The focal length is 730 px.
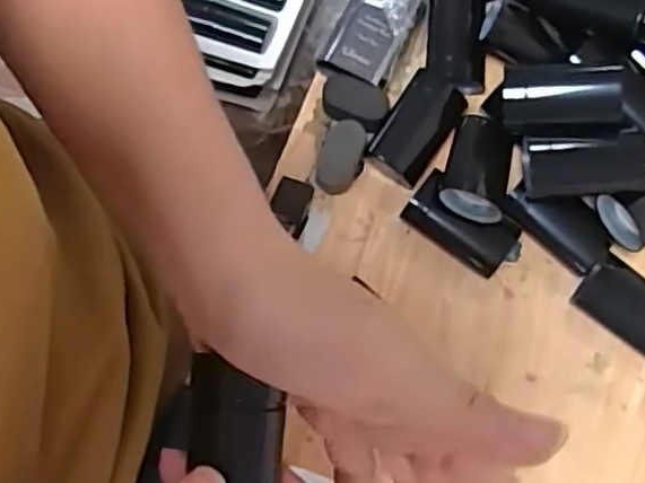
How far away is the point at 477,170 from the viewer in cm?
39.7

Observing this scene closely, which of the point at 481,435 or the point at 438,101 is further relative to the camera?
the point at 438,101

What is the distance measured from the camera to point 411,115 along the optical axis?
392 mm

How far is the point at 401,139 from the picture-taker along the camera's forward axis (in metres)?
0.392

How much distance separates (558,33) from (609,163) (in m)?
0.085

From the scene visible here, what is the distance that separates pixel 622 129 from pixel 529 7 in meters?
0.086

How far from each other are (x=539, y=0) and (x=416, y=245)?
14.9 centimetres

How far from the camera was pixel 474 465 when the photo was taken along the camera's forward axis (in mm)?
243

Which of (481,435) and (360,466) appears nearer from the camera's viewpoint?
(481,435)

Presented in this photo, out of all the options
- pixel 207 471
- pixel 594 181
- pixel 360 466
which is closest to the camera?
pixel 207 471

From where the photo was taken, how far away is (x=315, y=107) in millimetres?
412

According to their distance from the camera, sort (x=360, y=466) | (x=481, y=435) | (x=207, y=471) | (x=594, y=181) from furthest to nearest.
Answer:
(x=594, y=181)
(x=360, y=466)
(x=207, y=471)
(x=481, y=435)

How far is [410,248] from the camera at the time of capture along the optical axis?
0.398m

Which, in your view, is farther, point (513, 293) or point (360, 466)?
point (513, 293)

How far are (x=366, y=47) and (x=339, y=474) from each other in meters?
0.224

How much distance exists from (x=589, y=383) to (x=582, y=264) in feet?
0.204

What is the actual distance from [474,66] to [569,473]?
0.226m

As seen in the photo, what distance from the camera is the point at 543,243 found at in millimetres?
395

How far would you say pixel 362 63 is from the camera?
394 mm

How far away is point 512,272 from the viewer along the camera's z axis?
1.292 feet

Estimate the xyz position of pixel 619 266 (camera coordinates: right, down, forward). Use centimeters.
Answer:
(15.6, 1.3, 38.6)

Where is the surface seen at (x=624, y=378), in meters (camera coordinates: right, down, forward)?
(0.157, 0.071, 0.382)

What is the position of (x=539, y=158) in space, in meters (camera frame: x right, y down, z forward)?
(0.111, -0.043, 0.377)
